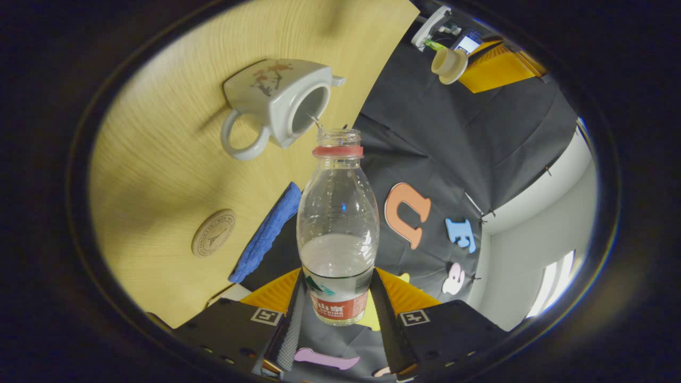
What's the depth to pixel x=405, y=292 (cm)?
9.3
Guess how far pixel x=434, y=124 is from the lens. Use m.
0.658
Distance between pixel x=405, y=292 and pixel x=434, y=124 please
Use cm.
87.7
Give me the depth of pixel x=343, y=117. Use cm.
46.8
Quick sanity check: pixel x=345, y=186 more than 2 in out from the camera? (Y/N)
Y
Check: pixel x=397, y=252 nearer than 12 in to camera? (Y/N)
N
